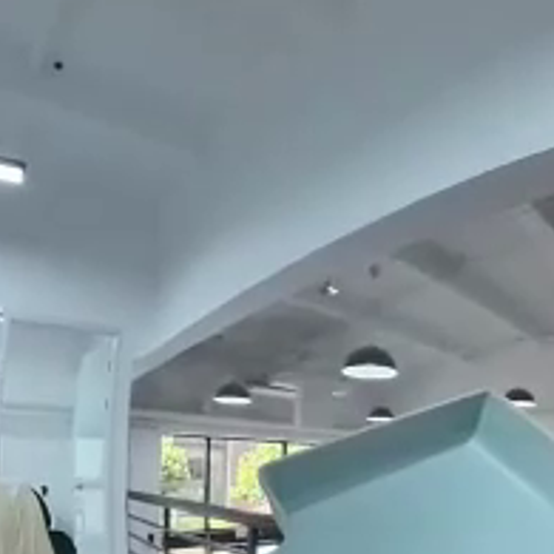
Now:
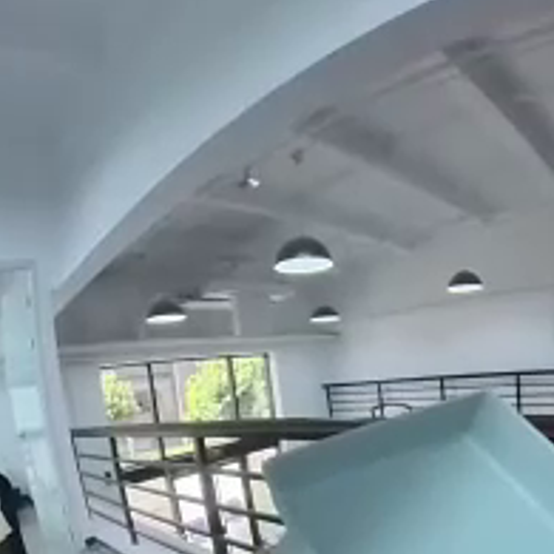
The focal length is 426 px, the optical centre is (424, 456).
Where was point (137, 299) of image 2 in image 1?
[210, 378]
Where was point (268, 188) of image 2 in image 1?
[345, 296]
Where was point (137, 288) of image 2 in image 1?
[212, 368]
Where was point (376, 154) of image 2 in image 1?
[446, 274]
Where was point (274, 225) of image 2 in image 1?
[345, 328]
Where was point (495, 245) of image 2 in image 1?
[550, 366]
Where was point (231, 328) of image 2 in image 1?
[292, 416]
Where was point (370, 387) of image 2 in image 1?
hidden
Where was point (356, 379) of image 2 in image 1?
hidden
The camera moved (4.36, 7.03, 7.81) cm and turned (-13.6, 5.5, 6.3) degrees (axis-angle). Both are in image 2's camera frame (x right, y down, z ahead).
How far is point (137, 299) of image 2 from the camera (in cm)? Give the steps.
In image 1: (210, 378)
Lens distortion: too large to triangulate
Estimated depth ≈ 481.0 cm
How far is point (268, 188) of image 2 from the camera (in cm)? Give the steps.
In image 1: (345, 296)
Lens distortion: too large to triangulate
Estimated depth ≈ 411.3 cm
